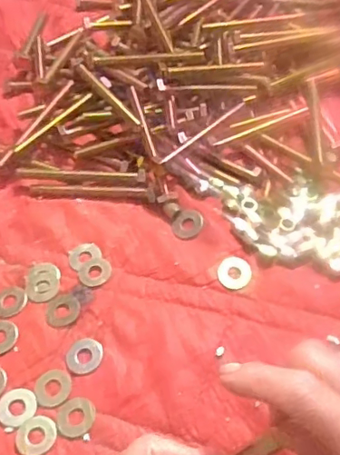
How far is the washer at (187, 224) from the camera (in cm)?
42.7
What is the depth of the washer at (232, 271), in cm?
40.8
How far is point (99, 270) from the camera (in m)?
0.402
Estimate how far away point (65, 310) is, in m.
0.381
